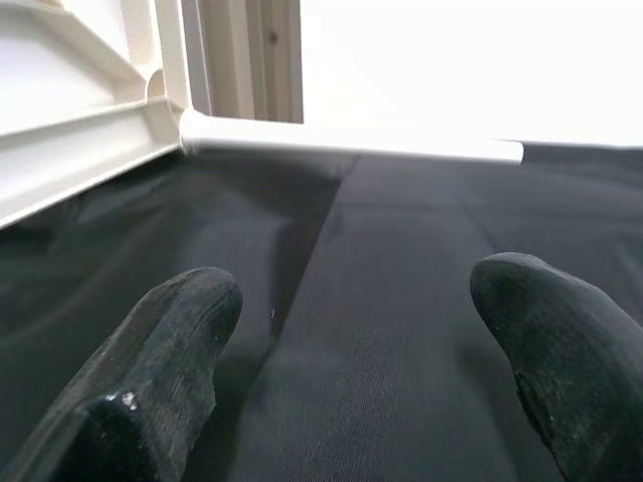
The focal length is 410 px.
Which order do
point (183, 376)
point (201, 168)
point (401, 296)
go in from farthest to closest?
point (201, 168) → point (401, 296) → point (183, 376)

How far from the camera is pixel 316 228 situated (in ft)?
0.84

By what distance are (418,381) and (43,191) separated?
292mm

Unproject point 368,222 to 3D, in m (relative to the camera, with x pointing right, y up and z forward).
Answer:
(0.030, 0.009, 0.265)

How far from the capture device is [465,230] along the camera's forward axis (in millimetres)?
252

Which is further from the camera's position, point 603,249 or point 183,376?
point 603,249

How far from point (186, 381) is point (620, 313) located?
0.07m

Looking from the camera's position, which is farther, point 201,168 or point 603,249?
point 201,168

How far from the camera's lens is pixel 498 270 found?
0.09 metres

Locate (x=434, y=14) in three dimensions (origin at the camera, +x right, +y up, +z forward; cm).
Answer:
(13.9, 27.2, 49.9)

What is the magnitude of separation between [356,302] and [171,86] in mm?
336

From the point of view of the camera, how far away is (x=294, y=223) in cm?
26.4

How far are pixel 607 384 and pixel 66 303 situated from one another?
199 millimetres

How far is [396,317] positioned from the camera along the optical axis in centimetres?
16.6

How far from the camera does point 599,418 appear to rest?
0.06 m

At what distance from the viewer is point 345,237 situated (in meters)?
0.24

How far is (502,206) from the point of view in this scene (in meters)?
0.30

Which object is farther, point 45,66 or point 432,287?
point 45,66

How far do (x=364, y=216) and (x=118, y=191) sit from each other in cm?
22.2

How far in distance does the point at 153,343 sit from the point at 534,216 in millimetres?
277

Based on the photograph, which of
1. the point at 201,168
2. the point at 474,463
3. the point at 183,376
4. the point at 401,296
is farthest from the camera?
the point at 201,168

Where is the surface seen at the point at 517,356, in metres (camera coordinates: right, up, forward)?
(0.039, -0.024, 0.082)

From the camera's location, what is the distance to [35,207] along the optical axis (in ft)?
0.93
